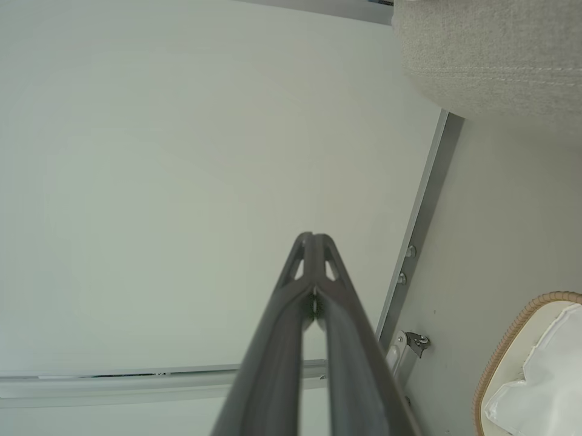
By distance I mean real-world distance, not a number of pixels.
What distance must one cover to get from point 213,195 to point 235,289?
0.29 metres

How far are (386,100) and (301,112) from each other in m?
0.19

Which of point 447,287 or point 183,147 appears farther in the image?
point 447,287

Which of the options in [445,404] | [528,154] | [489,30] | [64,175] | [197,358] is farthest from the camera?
[197,358]

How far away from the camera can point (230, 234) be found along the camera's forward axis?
0.78 metres

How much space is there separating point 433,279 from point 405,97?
504mm

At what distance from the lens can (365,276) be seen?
901 mm

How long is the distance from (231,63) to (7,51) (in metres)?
0.40

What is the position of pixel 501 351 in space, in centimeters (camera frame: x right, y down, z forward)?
(30.9, 19.5, 40.8)

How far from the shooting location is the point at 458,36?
23.6 cm

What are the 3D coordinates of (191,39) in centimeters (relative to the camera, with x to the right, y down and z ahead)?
(-18.5, -33.4, 58.7)

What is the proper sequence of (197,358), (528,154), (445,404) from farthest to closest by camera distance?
(197,358) → (445,404) → (528,154)

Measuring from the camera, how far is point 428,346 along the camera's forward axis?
839 millimetres

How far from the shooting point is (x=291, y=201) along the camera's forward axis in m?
0.76

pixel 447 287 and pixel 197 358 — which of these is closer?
pixel 447 287

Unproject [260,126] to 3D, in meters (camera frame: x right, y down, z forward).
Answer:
(-0.064, -0.198, 0.671)

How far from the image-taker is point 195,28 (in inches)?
22.86

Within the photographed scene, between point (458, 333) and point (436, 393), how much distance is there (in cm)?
22.1

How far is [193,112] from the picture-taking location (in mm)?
643

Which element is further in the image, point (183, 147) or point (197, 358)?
point (197, 358)

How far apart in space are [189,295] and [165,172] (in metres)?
0.36

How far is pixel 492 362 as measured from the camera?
1.371ft

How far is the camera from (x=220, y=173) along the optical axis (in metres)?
0.71
